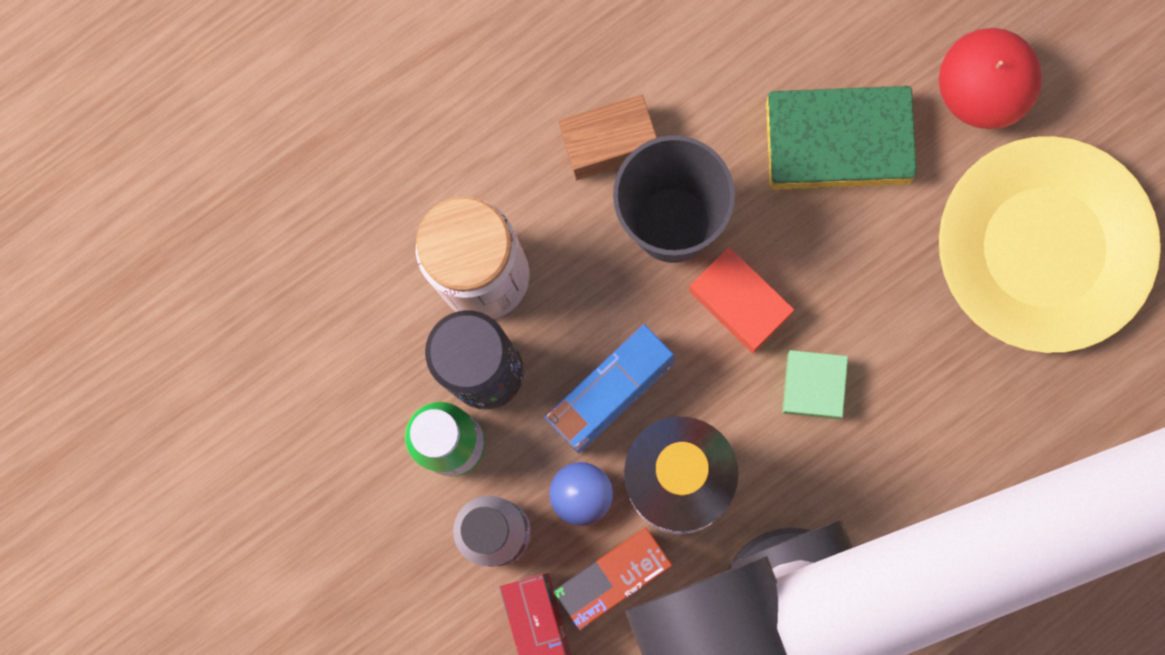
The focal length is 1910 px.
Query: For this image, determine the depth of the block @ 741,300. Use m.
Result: 1.29 m
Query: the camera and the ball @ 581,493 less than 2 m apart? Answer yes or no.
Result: yes
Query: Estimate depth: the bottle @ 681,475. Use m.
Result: 1.09 m
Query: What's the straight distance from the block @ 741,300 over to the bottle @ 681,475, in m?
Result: 0.23 m
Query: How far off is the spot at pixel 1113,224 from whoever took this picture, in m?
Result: 1.31 m
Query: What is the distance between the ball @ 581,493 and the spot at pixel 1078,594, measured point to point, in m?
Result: 0.92 m
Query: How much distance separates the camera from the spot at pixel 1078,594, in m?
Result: 2.01 m
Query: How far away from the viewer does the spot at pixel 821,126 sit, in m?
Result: 1.31 m
